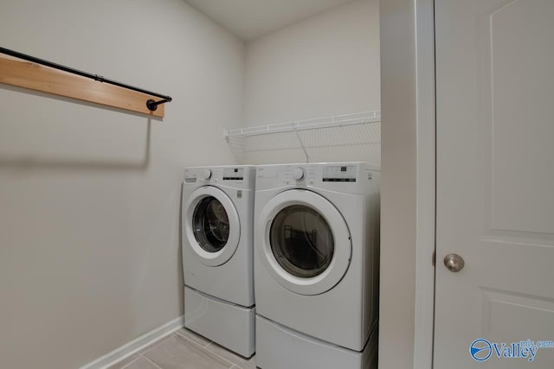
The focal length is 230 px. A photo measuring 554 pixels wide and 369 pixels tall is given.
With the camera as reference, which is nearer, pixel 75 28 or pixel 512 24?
pixel 512 24

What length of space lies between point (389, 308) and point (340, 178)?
2.01 feet

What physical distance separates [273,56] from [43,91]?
6.01 feet

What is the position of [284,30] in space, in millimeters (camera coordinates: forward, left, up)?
(2256, -72, 1503)

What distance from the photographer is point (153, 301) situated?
168 centimetres

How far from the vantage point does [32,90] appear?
1115 millimetres

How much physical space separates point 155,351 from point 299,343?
40.3 inches

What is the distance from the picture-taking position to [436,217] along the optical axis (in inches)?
38.3

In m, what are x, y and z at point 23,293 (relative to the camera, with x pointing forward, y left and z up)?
(1.16, 1.27, -0.55)

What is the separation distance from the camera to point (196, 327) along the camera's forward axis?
5.68 feet

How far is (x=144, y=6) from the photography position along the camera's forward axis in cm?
164

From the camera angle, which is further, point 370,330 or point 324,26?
point 324,26

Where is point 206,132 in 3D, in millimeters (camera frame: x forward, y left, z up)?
(2084, 636, 468)

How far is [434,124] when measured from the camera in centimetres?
96

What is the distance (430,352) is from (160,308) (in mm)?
1699

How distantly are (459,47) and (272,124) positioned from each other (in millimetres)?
1630

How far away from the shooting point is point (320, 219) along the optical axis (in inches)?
49.9

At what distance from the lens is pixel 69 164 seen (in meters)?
1.30

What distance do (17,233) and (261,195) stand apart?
1.23m

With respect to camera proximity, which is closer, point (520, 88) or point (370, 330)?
point (520, 88)

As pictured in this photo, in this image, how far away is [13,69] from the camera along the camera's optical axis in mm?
1059

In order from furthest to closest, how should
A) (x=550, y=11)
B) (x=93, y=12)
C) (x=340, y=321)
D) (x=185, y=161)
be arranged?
(x=185, y=161) > (x=93, y=12) > (x=340, y=321) > (x=550, y=11)

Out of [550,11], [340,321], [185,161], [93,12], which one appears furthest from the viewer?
[185,161]
